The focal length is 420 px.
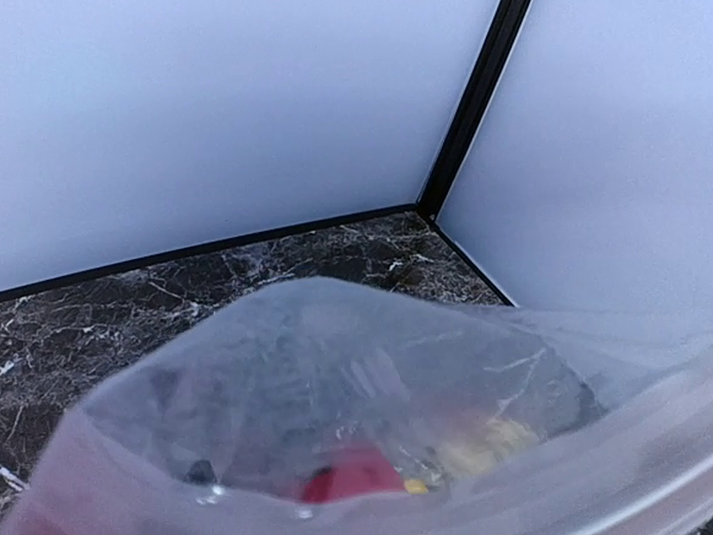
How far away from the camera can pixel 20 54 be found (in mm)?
242

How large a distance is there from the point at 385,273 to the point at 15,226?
442mm

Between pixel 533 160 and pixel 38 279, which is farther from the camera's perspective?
pixel 533 160

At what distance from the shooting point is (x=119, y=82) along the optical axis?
319mm

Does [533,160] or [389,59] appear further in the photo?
[533,160]

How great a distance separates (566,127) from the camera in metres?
0.496

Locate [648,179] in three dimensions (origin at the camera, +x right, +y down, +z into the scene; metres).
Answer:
(0.357, -0.106, 0.421)

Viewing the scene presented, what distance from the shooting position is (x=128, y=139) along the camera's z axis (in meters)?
0.363

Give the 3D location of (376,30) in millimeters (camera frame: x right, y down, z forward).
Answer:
(22, -273, 433)

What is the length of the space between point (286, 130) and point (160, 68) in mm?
171

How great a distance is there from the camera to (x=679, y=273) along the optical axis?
0.409 m

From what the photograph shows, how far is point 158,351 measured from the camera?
1.215 feet

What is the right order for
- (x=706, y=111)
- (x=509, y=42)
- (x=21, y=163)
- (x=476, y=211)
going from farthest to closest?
1. (x=476, y=211)
2. (x=509, y=42)
3. (x=706, y=111)
4. (x=21, y=163)

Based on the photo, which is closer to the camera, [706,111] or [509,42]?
[706,111]

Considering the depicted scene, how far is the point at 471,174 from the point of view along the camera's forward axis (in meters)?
0.645

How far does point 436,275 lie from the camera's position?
55.8cm

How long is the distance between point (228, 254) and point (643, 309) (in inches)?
20.88

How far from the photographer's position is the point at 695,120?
35.4 cm

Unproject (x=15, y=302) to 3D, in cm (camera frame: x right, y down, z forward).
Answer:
(-36.6, 3.9, 34.8)

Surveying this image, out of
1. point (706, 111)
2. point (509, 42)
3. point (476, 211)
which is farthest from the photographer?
point (476, 211)

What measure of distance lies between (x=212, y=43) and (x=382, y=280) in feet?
1.100

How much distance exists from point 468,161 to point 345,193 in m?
0.210

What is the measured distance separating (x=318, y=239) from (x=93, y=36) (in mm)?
364
